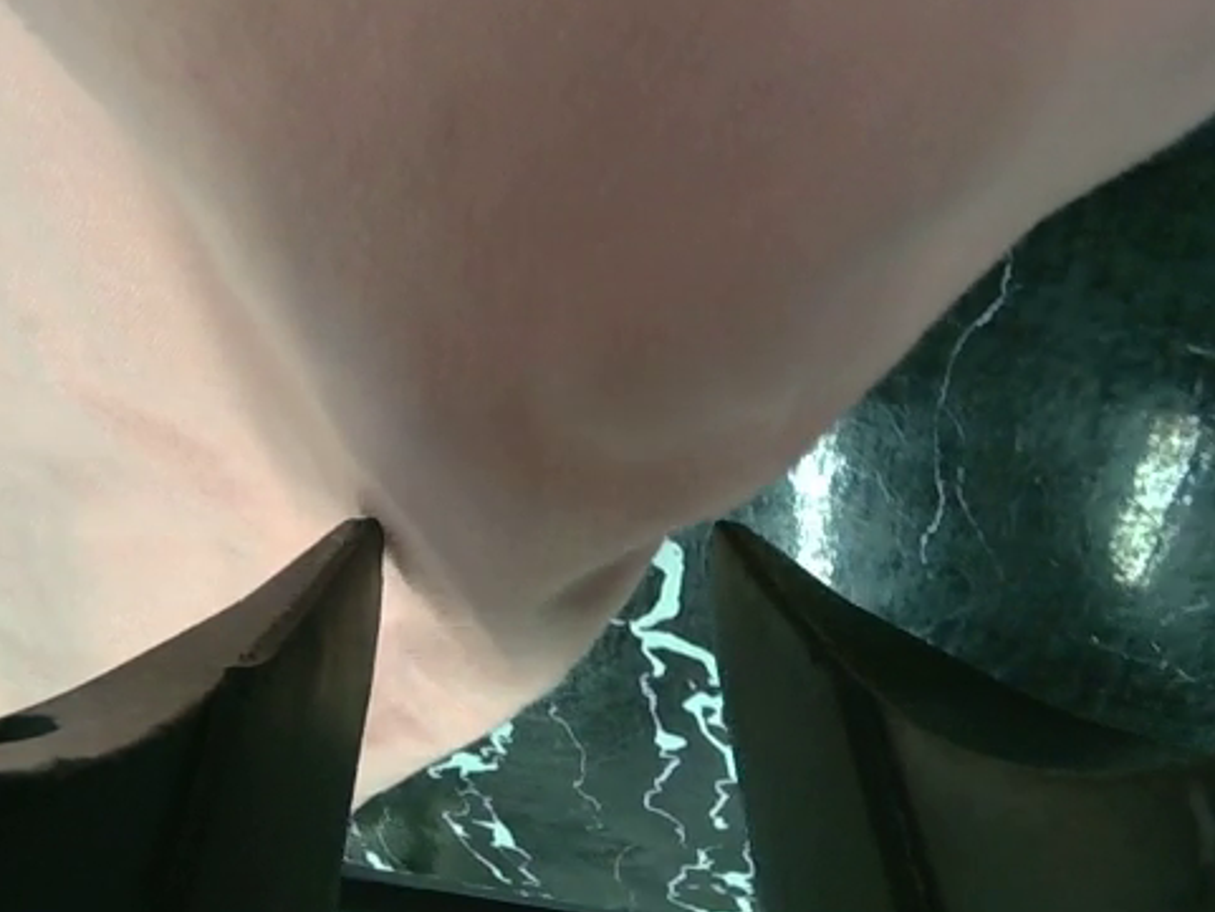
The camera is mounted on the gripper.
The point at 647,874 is 0mm above the counter.
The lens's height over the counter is 116mm.
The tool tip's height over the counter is 22mm.
